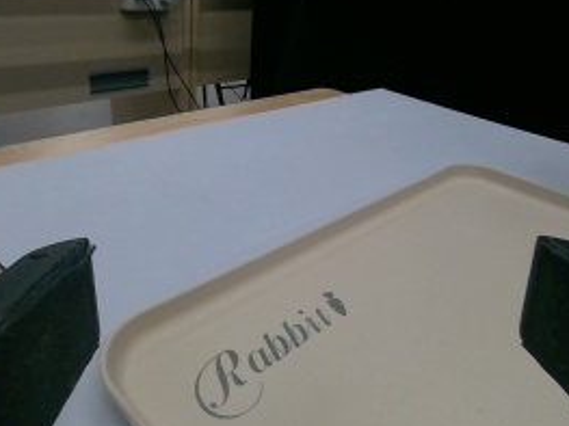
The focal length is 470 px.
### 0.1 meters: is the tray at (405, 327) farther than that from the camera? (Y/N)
Y.

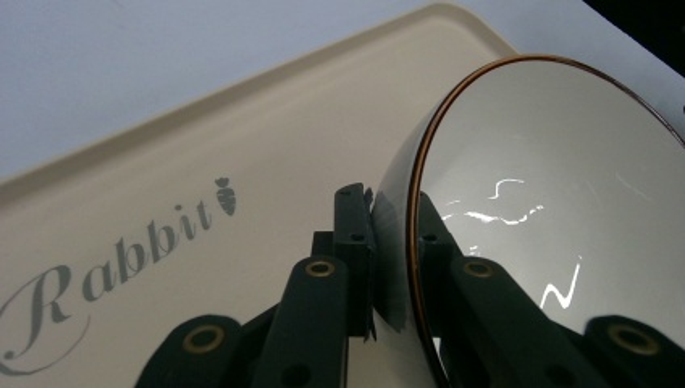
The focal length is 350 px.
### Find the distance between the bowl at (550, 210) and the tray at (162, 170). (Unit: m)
0.16 meters.

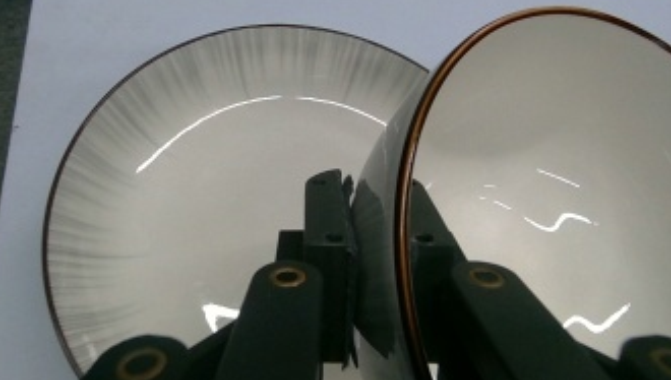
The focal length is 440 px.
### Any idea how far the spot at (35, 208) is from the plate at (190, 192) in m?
0.06 meters.

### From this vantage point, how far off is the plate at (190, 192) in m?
0.18 meters.

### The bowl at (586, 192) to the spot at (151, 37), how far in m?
0.20 meters.

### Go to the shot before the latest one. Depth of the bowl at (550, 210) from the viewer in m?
0.12 meters.

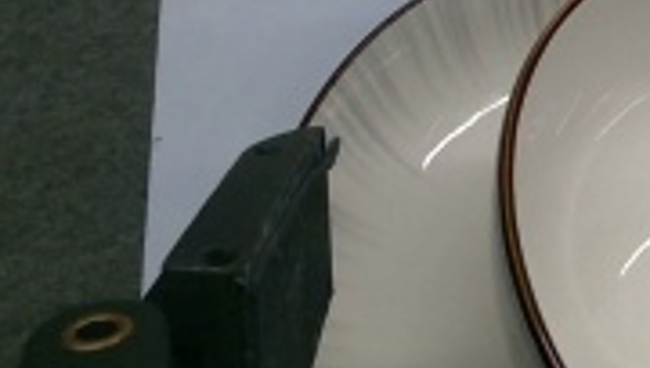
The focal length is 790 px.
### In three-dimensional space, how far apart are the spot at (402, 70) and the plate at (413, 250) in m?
0.04 meters.

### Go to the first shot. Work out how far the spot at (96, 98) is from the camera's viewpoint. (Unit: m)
1.39 meters.

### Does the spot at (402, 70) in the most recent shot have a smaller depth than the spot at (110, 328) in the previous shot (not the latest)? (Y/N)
N.

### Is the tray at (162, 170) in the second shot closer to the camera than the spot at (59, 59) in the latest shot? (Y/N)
Y.

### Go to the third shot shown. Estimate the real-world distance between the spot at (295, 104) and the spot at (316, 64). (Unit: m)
0.02 meters.

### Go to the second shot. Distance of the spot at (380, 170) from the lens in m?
0.20 meters.

